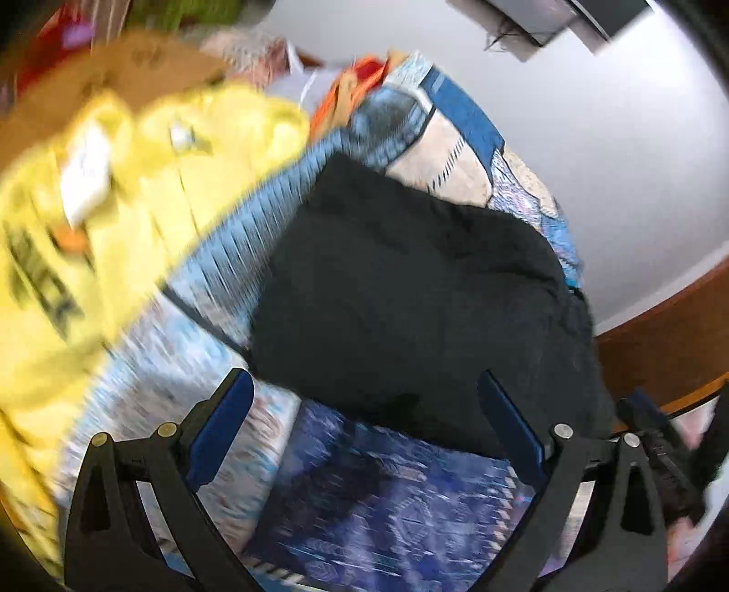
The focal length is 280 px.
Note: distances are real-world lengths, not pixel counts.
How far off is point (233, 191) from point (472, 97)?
46.80 inches

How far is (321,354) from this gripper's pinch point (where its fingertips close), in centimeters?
4.3

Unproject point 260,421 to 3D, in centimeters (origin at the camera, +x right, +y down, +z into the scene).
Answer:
(-6.6, 8.1, 15.4)

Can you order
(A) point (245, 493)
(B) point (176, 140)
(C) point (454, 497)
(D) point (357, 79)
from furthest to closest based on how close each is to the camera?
(D) point (357, 79) → (B) point (176, 140) → (C) point (454, 497) → (A) point (245, 493)

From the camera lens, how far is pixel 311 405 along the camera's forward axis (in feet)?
0.58

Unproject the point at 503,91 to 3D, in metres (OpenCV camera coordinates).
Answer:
(0.588, -0.858, 0.847)

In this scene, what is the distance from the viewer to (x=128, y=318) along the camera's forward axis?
12.4cm

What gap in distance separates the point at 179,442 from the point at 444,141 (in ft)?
1.35

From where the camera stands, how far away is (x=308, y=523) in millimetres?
130

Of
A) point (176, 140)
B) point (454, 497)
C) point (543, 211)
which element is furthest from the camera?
point (543, 211)

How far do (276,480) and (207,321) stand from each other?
11.3 cm

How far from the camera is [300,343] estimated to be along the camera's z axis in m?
0.17

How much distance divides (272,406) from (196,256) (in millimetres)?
118

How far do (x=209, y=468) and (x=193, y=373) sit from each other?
102mm

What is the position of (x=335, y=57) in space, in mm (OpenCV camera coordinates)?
(-132, -1066, 922)

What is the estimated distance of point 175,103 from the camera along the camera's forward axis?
0.20 m

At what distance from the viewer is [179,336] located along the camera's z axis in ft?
0.49

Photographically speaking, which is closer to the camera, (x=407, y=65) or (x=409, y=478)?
(x=409, y=478)

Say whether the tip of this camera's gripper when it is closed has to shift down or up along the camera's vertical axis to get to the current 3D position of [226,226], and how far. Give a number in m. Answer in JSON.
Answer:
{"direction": "up", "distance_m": 0.089}

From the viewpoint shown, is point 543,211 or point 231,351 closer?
point 231,351

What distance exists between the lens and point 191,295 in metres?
0.16

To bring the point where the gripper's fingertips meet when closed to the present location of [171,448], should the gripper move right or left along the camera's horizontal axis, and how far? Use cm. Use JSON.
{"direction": "left", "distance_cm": 5.6}

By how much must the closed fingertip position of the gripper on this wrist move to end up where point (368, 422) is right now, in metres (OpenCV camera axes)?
(0.003, 0.055, 0.051)

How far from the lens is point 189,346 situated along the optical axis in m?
0.15

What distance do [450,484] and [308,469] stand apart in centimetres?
10.2

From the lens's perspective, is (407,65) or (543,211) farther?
(543,211)

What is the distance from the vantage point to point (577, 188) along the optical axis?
3.409 feet
